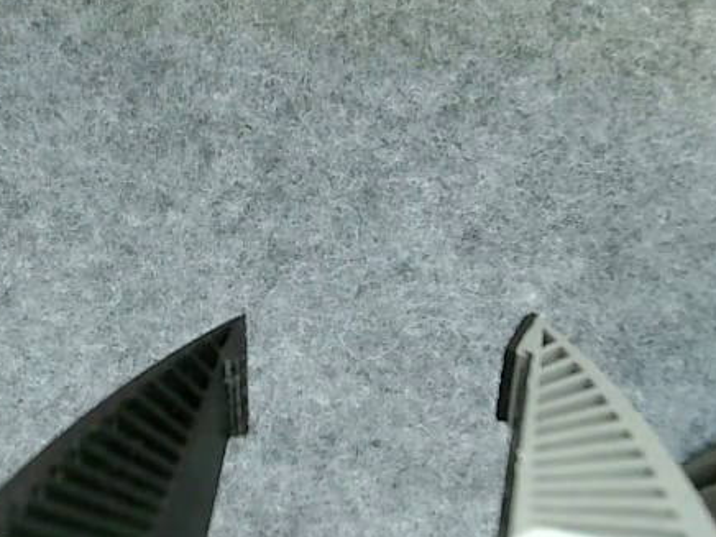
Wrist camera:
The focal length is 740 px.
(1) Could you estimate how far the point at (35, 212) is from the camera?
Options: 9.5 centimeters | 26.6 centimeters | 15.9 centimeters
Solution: 15.9 centimeters
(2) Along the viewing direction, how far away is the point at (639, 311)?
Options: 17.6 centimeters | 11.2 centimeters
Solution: 17.6 centimeters
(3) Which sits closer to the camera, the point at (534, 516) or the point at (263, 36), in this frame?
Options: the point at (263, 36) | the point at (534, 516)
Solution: the point at (534, 516)
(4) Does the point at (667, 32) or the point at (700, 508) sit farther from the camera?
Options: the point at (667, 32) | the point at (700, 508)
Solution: the point at (667, 32)
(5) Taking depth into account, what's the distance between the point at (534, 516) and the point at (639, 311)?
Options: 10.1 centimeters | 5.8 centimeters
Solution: 10.1 centimeters
